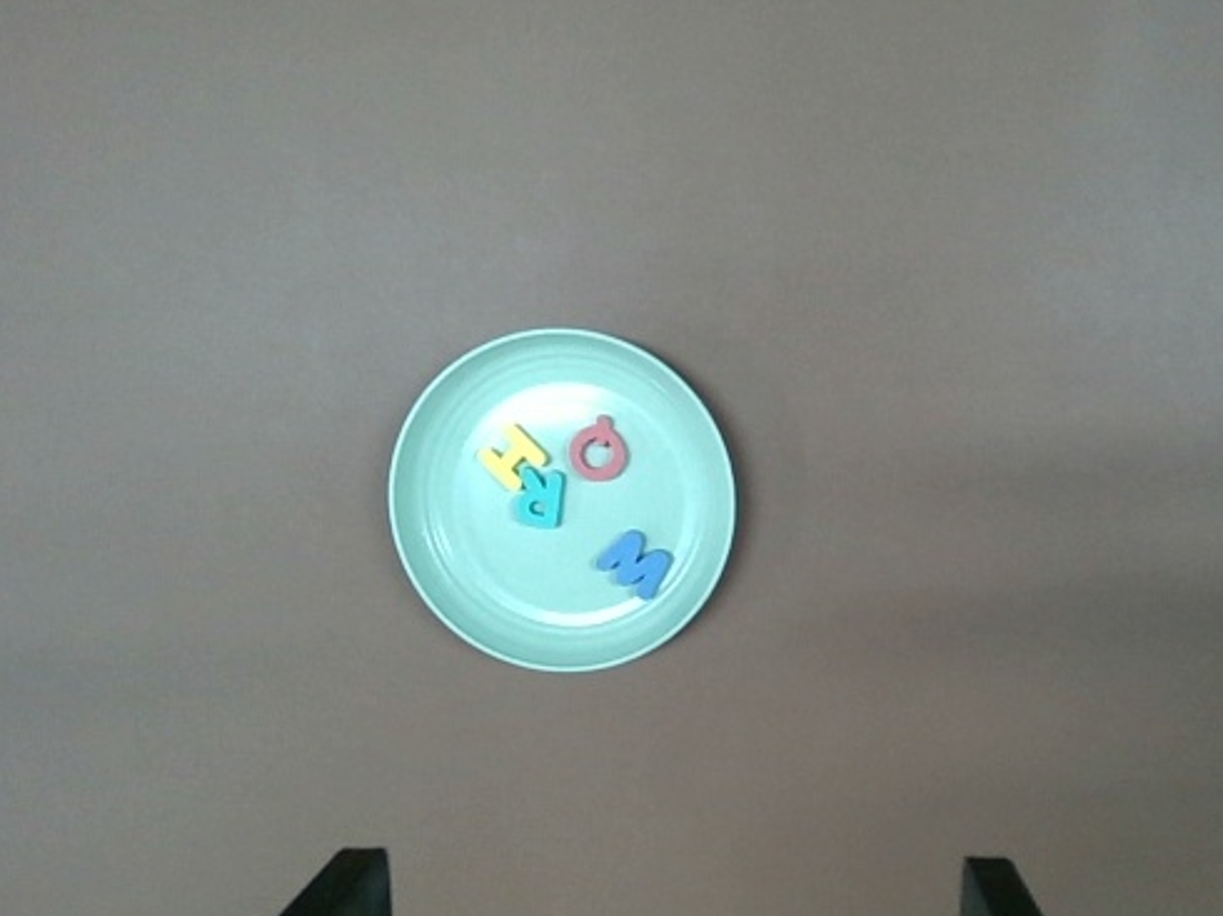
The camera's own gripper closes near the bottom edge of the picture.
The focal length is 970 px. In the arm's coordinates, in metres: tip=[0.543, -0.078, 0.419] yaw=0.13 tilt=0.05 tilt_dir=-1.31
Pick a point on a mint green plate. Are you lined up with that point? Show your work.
Mint green plate: pixel (517, 585)
Going straight down, the gripper lands at: (717, 551)
Offset right in the picture ~ -0.122 m
Offset up in the picture ~ -0.019 m
Picture right, in the arm's axes = (cos(yaw), sin(yaw)) = (cos(0.13), sin(0.13)) = (0.992, 0.130)
Picture up, in the arm's axes = (-sin(yaw), cos(yaw)) = (-0.130, 0.992)
Move = offset right * picture right + offset up * picture up = -0.122 * (0.992, 0.130) + (-0.019) * (-0.130, 0.992) = (-0.119, -0.035) m
New position = tip + move = (0.543, -0.078) + (-0.119, -0.035) = (0.424, -0.113) m
Distance to move = sqrt((-0.119)**2 + (-0.035)**2) = 0.124 m
Lined up (within 0.02 m)? 0.124 >= 0.02, so no
